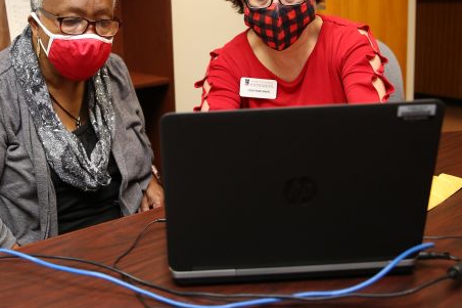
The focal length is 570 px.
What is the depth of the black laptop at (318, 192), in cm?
73.8
